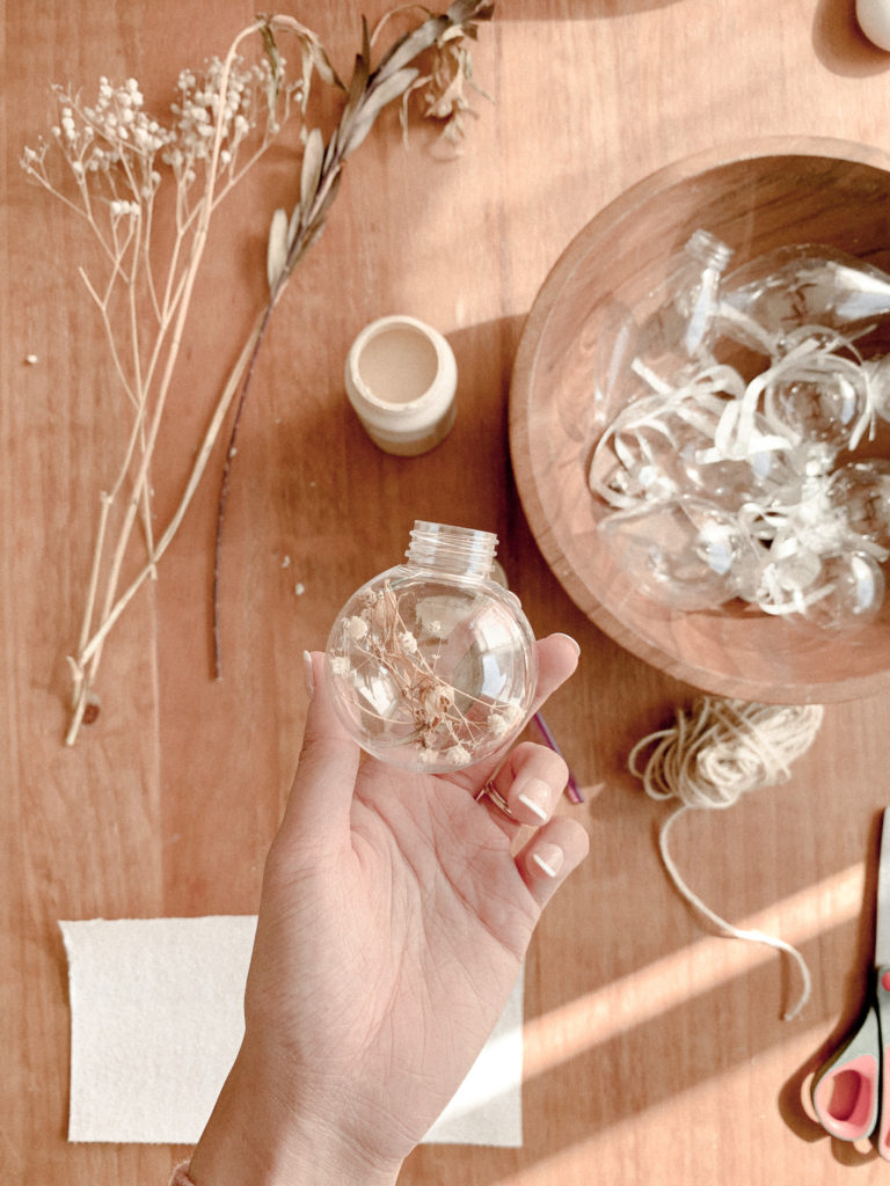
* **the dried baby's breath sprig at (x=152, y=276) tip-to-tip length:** 13.6 inches.
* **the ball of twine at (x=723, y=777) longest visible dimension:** 6.4 inches.
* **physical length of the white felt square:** 9.1 inches.
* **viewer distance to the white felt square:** 30.2 inches.
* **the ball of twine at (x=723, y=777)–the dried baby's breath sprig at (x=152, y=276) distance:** 15.1 inches.
